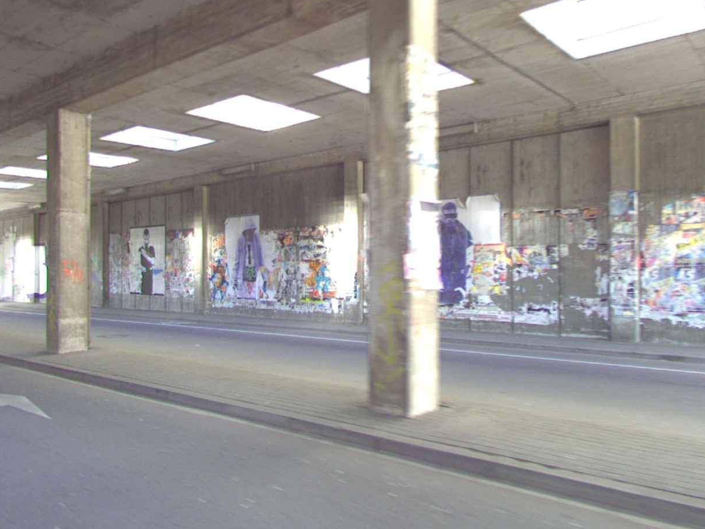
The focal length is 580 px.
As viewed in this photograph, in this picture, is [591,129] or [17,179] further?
[17,179]

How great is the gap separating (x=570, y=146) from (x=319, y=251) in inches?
299

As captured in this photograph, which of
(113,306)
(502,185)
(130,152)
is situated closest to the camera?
(502,185)

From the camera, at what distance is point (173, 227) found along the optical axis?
22.0 meters

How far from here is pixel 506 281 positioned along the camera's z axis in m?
13.6

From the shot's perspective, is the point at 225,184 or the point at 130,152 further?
the point at 225,184

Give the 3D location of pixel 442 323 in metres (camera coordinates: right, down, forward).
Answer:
(0.87, 0.55, 5.62)

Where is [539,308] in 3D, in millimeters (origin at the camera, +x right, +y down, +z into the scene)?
(4212, 962, 13110)

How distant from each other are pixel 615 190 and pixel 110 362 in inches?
393

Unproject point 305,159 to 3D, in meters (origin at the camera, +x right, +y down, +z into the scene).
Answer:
(-1.41, -3.06, 17.32)

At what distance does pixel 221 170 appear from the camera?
19268mm

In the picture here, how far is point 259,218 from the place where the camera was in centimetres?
1894

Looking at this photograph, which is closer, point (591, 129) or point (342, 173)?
point (591, 129)

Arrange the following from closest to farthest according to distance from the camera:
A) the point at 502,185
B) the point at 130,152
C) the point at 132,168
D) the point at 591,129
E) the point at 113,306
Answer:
the point at 591,129 < the point at 502,185 < the point at 130,152 < the point at 132,168 < the point at 113,306

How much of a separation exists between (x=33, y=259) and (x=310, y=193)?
762 inches

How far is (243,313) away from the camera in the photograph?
63.6 feet

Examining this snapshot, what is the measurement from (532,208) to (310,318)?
7.42 meters

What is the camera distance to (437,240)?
5552 mm

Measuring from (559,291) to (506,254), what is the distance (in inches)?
58.8

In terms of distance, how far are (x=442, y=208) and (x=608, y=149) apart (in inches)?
322

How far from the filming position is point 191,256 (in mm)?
21369

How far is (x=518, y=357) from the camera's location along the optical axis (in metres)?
10.8

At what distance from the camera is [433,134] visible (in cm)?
552
